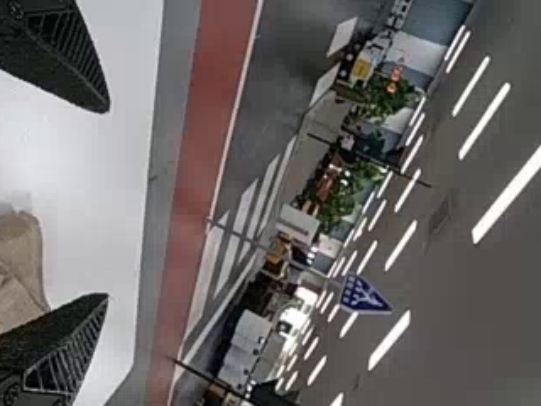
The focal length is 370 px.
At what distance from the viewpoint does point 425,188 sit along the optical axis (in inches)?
295.91

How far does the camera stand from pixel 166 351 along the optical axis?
15.285 ft

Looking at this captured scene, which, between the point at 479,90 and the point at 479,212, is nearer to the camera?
the point at 479,212

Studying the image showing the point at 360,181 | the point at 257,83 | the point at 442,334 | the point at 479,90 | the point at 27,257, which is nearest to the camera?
the point at 27,257

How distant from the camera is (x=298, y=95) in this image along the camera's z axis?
533.0cm

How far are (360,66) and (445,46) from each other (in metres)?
4.418

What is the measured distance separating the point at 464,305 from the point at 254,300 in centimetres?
656.1

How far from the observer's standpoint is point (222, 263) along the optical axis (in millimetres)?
5544

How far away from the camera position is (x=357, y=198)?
36.122 ft

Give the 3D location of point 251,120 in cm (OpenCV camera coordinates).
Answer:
(-20.6, -85.1, 378.8)

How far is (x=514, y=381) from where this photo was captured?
2820mm

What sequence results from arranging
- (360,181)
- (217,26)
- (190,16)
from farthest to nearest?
(360,181)
(217,26)
(190,16)

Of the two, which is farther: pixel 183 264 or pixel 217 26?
pixel 183 264

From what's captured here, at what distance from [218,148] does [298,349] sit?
868.8 centimetres

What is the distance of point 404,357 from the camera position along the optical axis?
4.941 m

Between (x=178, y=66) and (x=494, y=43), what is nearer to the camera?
(x=178, y=66)

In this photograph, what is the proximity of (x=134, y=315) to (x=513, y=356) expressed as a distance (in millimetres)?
3211

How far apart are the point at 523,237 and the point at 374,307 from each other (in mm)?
1507

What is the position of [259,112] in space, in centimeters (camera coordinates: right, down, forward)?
(-12.3, -97.6, 394.3)

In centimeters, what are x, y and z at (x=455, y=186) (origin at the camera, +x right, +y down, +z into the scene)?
(289.1, -25.4, 584.3)

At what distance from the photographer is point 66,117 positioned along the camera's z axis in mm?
383

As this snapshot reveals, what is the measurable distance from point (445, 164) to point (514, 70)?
1.888 metres

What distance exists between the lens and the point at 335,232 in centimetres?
1117.0
